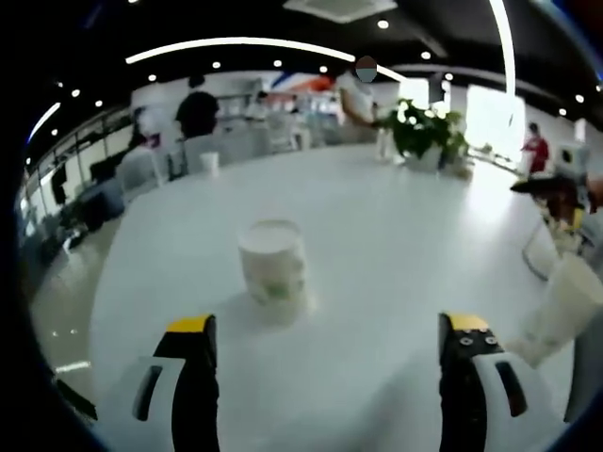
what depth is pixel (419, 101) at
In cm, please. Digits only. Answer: 407.3
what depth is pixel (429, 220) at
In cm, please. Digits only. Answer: 35.4
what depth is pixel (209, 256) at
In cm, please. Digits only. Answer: 26.2
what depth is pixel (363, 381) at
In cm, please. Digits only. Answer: 12.6
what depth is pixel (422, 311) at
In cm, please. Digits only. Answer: 18.4
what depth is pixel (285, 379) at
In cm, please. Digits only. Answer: 12.9
